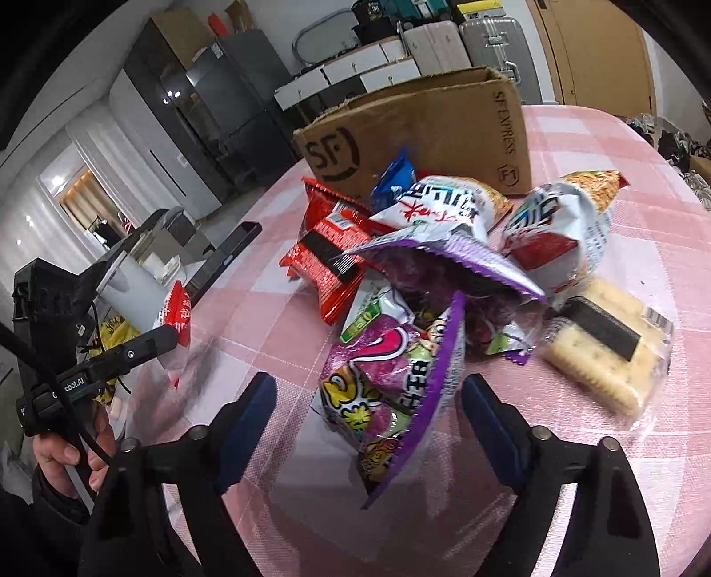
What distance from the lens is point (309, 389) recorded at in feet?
0.55

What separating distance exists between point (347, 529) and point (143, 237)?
146.2 centimetres

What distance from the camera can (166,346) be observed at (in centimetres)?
15.3

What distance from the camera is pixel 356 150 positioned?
0.21 metres

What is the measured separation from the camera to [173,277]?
67.6cm

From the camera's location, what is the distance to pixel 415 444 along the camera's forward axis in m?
0.09

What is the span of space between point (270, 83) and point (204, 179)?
1.41 m

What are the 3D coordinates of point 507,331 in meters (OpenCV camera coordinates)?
(0.066, 0.012, 0.117)

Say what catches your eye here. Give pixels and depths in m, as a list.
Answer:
- red wrapper [329,253]: 0.157 m
- open cardboard box [427,129]: 0.172 m
- blue packet [391,182]: 0.172 m
- purple candy bag [391,391]: 0.096 m

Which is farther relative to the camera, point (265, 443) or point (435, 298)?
point (265, 443)

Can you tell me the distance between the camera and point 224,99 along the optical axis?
1.44 meters

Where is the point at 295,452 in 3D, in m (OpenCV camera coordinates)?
(-0.044, 0.087, 0.144)

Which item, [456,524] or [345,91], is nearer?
[456,524]

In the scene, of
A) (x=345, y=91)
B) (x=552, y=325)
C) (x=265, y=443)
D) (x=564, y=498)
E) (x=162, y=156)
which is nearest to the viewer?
(x=564, y=498)

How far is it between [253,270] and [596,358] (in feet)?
1.10

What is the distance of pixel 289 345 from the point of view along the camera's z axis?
0.20 meters

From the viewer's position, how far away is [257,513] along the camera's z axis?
0.12m

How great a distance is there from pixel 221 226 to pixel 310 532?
9.298 ft
